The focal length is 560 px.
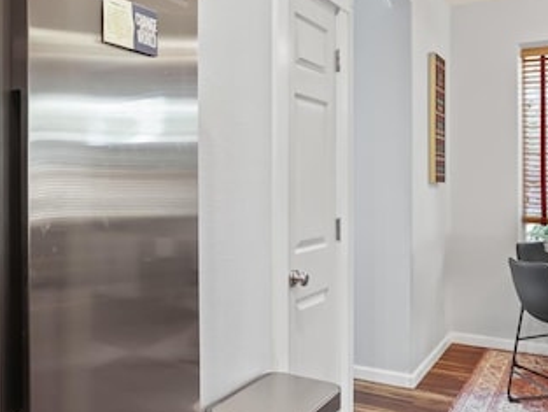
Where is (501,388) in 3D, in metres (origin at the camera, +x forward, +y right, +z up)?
(3.57, 1.42, -1.13)

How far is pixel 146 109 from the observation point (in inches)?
49.3

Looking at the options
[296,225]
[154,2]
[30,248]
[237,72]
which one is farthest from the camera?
[296,225]

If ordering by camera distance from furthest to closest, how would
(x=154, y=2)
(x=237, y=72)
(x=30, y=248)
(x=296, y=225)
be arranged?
(x=296, y=225) → (x=237, y=72) → (x=154, y=2) → (x=30, y=248)

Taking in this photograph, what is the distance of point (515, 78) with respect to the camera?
14.2 ft

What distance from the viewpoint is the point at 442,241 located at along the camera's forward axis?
14.5 feet

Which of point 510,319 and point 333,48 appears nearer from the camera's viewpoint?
point 333,48

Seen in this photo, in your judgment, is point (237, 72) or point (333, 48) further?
point (333, 48)

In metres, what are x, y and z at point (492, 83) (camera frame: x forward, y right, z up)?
(4.43, 1.75, 0.98)

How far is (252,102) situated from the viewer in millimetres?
1906

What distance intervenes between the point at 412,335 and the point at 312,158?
182cm

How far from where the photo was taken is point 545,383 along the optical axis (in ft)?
12.1

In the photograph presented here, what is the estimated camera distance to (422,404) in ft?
11.0

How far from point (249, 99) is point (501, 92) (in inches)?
126

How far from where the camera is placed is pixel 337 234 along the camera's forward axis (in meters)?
2.58

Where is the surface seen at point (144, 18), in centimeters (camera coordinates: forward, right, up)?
(123, -29, 42)

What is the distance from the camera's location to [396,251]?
11.9 ft

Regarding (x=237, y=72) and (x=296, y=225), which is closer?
(x=237, y=72)

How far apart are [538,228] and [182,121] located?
3.83 m

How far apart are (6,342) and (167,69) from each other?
68 centimetres

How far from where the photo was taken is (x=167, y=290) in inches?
51.5

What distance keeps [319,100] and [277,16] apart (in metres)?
0.50

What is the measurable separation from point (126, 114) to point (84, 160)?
0.52 feet
